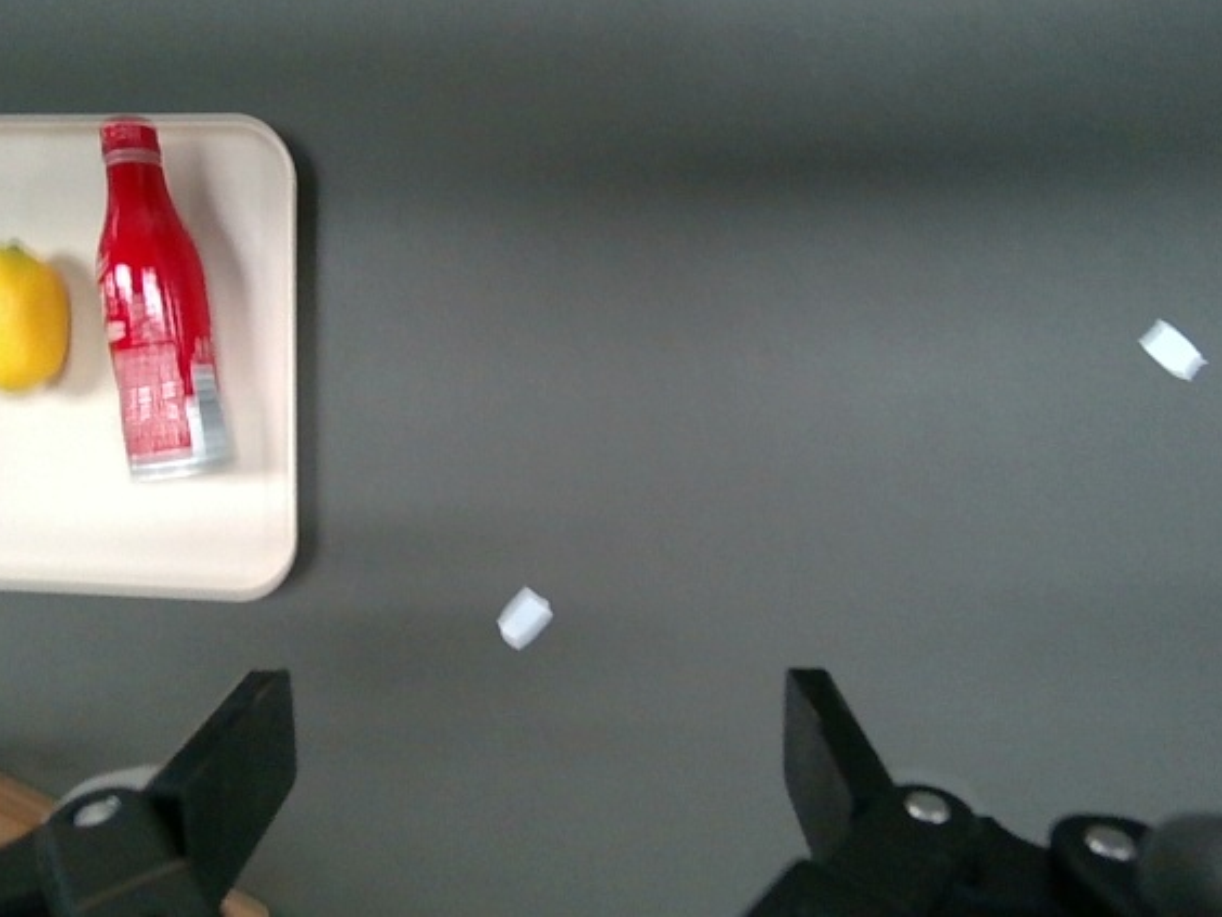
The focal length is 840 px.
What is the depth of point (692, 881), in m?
0.469
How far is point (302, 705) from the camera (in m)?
0.480
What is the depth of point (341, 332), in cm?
47.1
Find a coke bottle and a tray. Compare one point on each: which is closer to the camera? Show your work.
Coke bottle: pixel (152, 328), depth ≈ 43.7 cm
Tray: pixel (98, 527), depth ≈ 48.4 cm
Comparison: 43.7 < 48.4
Answer: coke bottle
